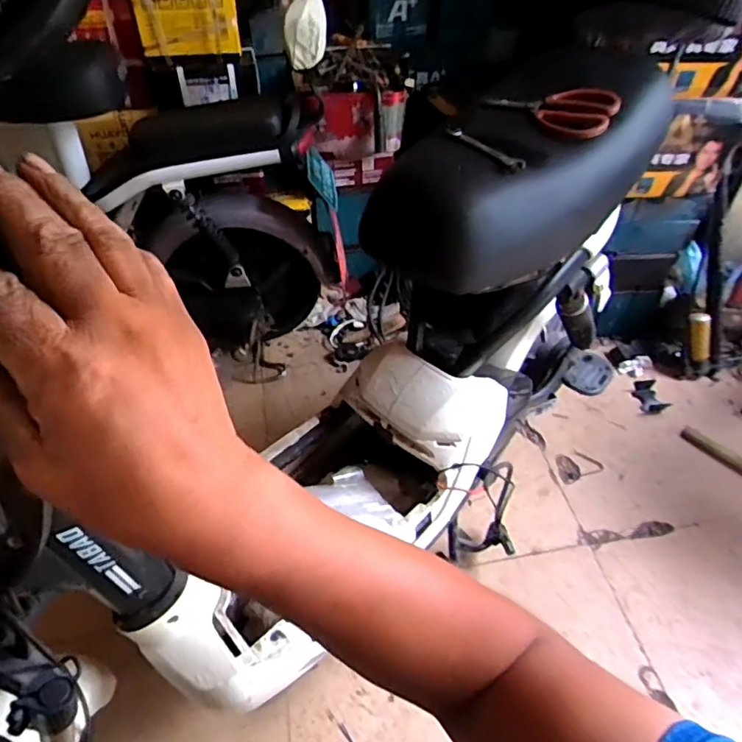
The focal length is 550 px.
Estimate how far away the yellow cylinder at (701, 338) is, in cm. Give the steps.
Opposite edges: (699, 312), (699, 364)
True span parallel to the image plane ≈ 14.4 cm
Apparent span = 364 - 312 = 52 px
Distance = focal length × true span / apparent span = 550 × 14.4 / 52 = 152.3 cm
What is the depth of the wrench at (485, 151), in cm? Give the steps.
Opposite edges: (445, 130), (524, 169)
True span parallel to the image plane ≈ 9.7 cm
Apparent span = √((524 - 445)² + (169 - 130)²) = 88 px
Distance = focal length × true span / apparent span = 550 × 9.7 / 88 = 60.6 cm
